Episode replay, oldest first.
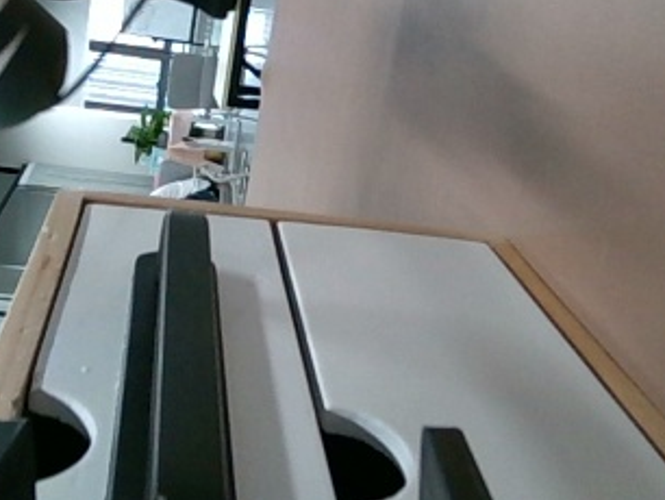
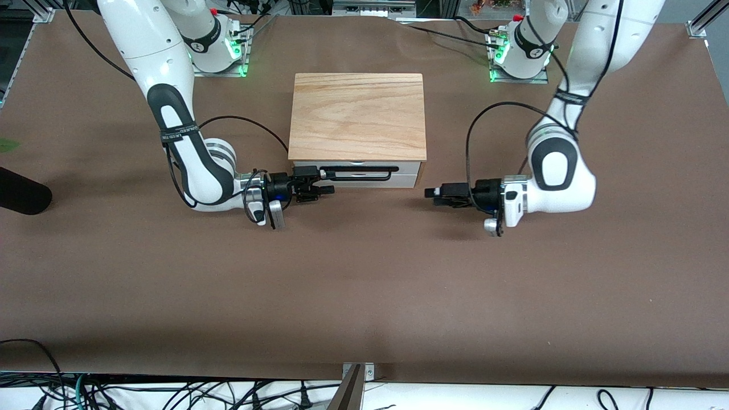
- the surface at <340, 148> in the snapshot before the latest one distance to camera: 76.2cm
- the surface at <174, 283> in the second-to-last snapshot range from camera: 23.9cm
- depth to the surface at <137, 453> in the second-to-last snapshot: 18.8cm
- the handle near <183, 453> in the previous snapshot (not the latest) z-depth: 17.3cm
